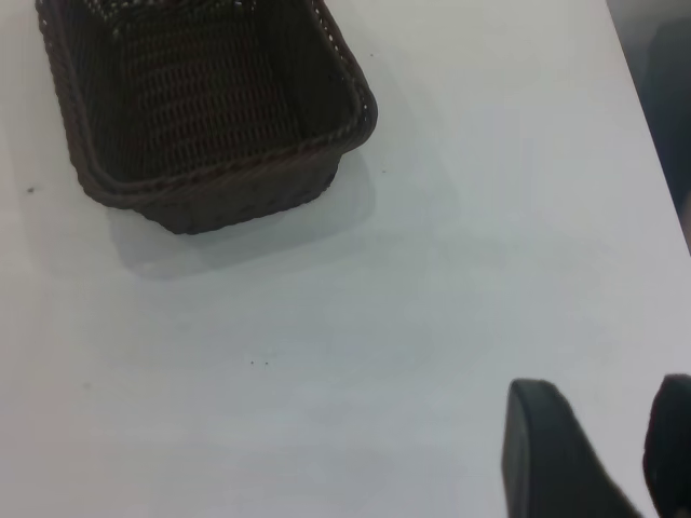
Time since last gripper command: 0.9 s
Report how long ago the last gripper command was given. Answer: 0.9 s ago
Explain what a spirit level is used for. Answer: It is used to check whether a surface is perfectly horizontal or vertical.
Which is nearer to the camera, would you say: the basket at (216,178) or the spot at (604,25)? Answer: The basket at (216,178)
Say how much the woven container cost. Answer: I can't tell its price from the photo.
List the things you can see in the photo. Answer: A dark woven basket on a white surface, with two dark gripper fingers at the lower right.
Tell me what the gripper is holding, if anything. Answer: Nothing that can be seen
